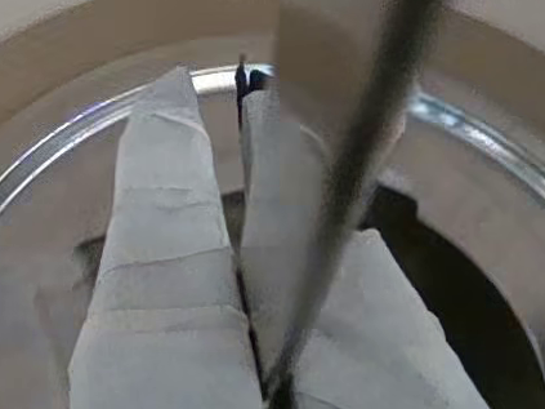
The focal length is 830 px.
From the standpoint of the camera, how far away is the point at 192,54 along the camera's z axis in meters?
0.28

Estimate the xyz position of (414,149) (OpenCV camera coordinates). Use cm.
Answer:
(4.7, -2.0, 29.3)

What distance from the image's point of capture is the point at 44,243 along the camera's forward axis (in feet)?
0.83

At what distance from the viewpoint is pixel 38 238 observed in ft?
0.83

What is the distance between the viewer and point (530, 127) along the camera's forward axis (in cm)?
29.2

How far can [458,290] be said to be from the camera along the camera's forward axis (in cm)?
27.3

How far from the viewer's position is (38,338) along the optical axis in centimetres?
22.9

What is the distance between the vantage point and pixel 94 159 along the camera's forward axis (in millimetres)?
269

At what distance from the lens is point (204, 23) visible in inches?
11.43

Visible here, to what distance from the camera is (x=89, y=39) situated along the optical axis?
11.15 inches
